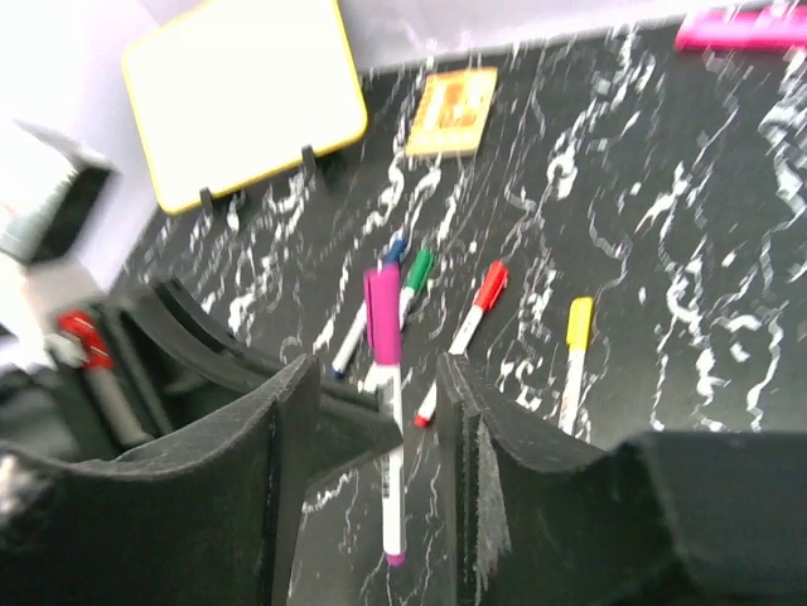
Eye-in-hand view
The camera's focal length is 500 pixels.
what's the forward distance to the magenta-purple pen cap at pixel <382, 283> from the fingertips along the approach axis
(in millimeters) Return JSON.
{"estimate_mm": 52}
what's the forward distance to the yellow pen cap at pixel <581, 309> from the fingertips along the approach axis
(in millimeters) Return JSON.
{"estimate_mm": 137}
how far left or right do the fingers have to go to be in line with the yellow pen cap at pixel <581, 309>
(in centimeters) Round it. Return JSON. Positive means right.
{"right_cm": 14}
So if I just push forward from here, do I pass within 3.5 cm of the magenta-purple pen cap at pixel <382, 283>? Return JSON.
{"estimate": true}
